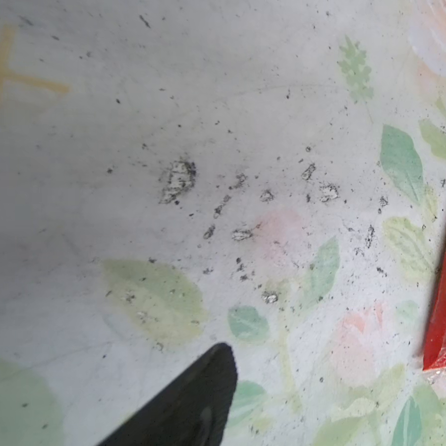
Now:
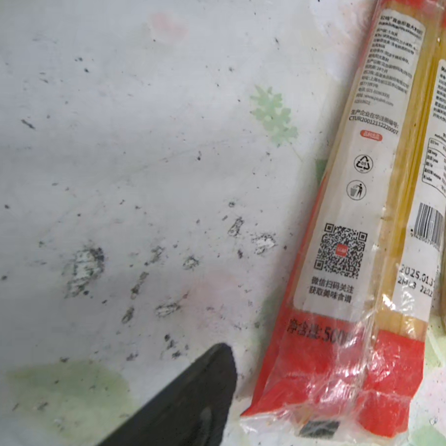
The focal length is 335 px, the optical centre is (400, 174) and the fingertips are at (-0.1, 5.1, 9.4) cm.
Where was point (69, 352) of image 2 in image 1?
[157, 254]
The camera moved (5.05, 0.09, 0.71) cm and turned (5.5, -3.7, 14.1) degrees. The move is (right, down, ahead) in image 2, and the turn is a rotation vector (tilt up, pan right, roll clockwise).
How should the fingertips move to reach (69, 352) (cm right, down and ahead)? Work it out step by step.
Same point in image 1: (157, 254)
Lens distortion: small
Corrected for the turn = (157, 254) rotated by (-5.5, 3.7, -14.1) degrees = (211, 339)
Shift in x = 211 - 69 = 142 px
Pixels from centre = 211 - 400 = -189 px
Depth = (focal length × move right - pixels from centre × move ahead) / shift = (335 × 5.05 - (-189) × 0.71) / 142 = (1691.75 - (-134.19)) / 142 = 1825.94 / 142 = 12.9 cm
Right of the camera ≈ -12.7 cm
Down from the camera ≈ 6.5 cm
Offset = (right, down, depth) - fingertips = (-12.7, 6.5, 12.9) - (-0.1, 5.1, 9.4) = (-12.6, 1.4, 3.5) cm
Between the fingers? no
